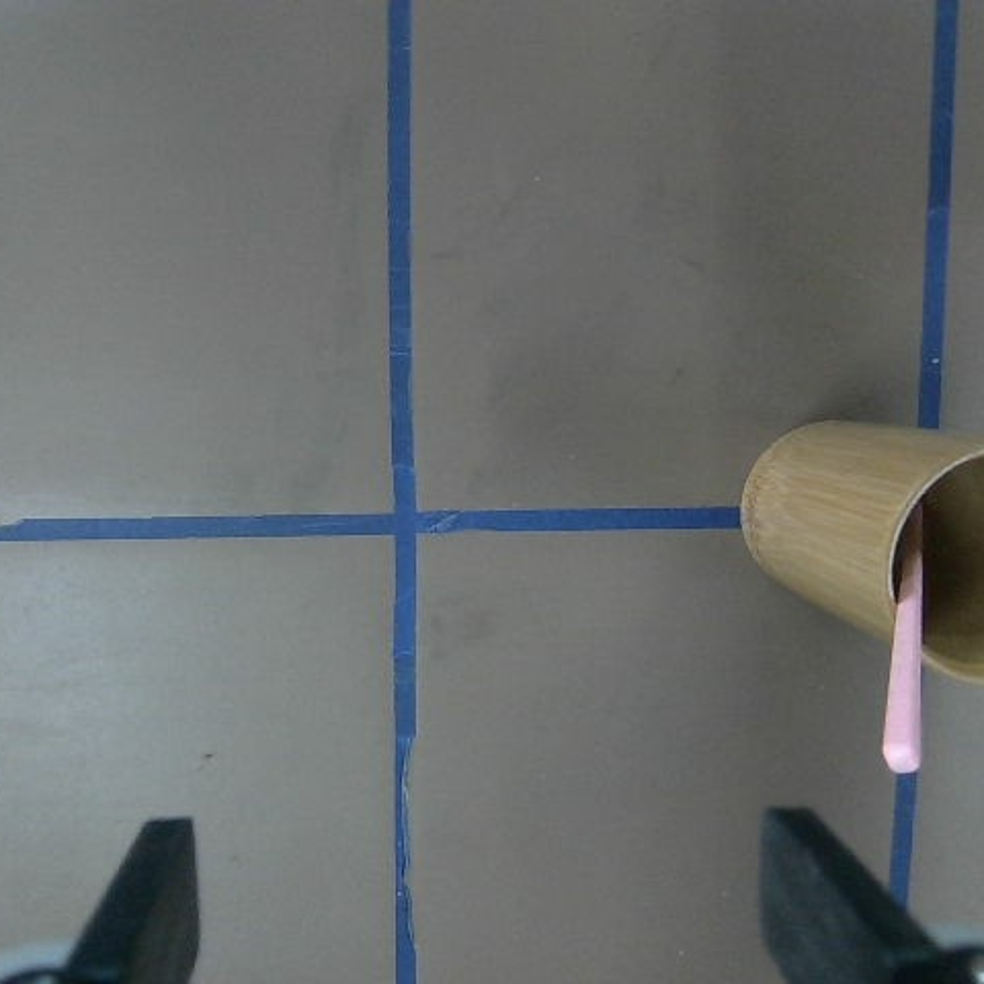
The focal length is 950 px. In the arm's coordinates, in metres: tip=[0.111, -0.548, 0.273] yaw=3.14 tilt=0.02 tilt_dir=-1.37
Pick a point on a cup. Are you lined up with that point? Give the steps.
Cup: pixel (833, 490)
Spot straight below the gripper: (432, 574)
Gap right in the picture ≈ 0.148 m
Gap up in the picture ≈ 0.041 m
Picture right, in the arm's axes = (cos(yaw), sin(yaw)) = (cos(3.14), sin(3.14)) = (-1.000, 0.002)
Picture up, in the arm's axes = (-sin(yaw), cos(yaw)) = (-0.002, -1.000)
Move = gap right · picture right + gap up · picture up = 0.148 · (-1.000, 0.002) + 0.041 · (-0.002, -1.000) = (-0.148, -0.041) m
Goal = tip + move = (0.111, -0.548) + (-0.148, -0.041) = (-0.037, -0.589) m
Length of the move = √((-0.148)² + (-0.041)²) = 0.154 m
Lined up (within 0.02 m)? 0.154 ≥ 0.02, so no
